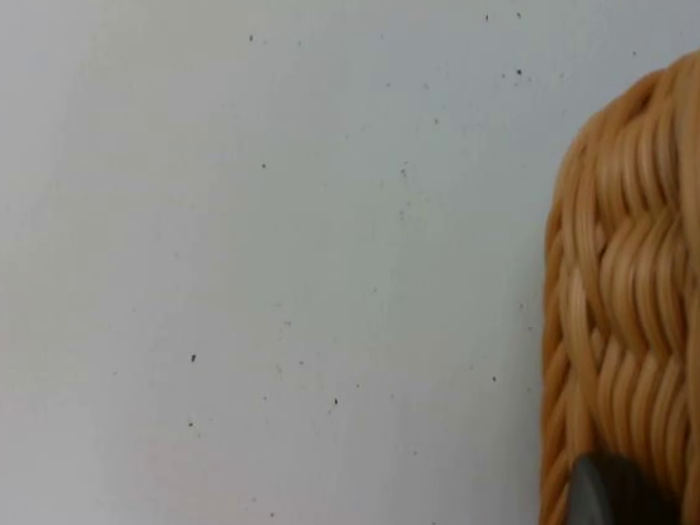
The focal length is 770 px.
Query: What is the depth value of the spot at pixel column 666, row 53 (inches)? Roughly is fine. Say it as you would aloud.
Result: ten inches
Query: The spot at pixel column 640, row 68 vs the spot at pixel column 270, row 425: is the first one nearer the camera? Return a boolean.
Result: false
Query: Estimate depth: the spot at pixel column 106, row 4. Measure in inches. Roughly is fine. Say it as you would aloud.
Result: seven inches
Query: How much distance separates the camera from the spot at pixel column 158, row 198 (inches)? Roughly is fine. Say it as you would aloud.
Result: seven inches
